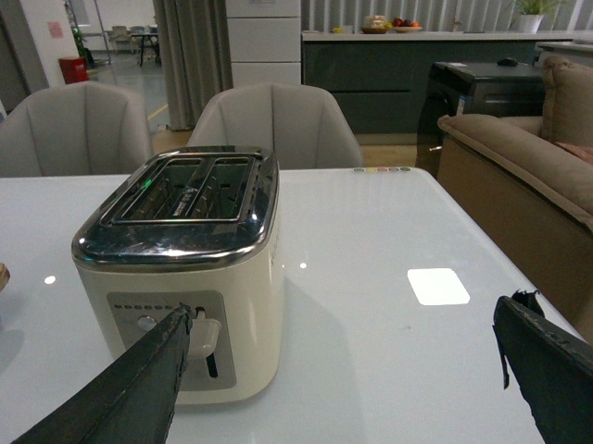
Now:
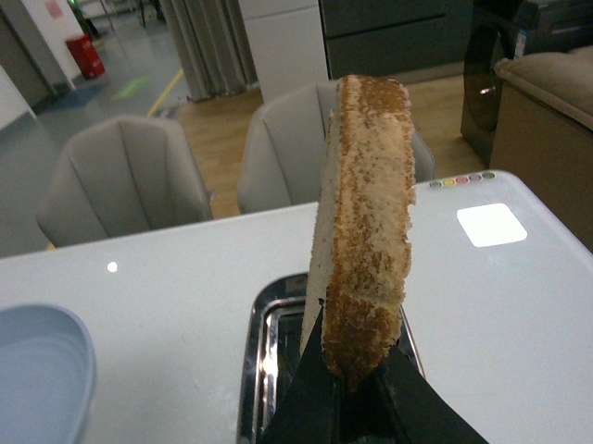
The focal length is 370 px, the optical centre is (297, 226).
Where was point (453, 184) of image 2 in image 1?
[374, 171]
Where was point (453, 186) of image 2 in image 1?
[373, 172]
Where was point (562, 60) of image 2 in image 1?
[490, 119]
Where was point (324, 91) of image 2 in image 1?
[279, 90]
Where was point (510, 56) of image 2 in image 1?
[451, 115]
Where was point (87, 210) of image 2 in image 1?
[33, 160]
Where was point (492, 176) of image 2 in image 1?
[408, 170]
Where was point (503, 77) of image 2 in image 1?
[444, 129]
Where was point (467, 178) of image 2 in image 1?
[387, 169]
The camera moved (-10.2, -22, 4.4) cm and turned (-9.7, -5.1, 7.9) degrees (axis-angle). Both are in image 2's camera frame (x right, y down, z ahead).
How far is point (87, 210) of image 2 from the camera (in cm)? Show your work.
Match in image 1: (33, 160)
Lens distortion: small
Corrected for the turn = (33, 160) rotated by (9.7, 5.1, -7.9) degrees = (61, 134)
Shift in y = 134 − 210 = -76 px
Pixels from centre = 134 − 226 = -92 px
Depth = (focal length × move down − pixels from centre × move ahead) / shift = (370 × (-22) − (-92) × 4.4) / (-76) = (-8140 − (-404.8)) / (-76) = -7735.2 / (-76) = 101.8 cm
